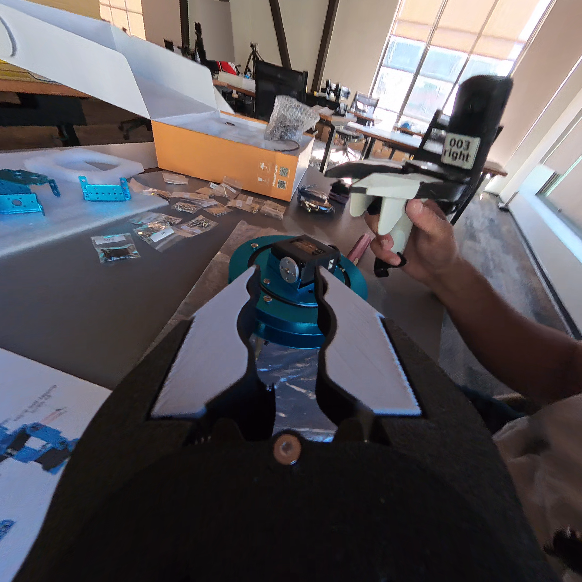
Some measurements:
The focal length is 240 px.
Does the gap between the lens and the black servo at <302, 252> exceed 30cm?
no
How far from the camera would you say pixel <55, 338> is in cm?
about 20.0cm
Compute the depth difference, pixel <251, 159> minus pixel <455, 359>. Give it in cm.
about -86.8cm
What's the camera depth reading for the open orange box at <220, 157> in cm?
about 47.8cm
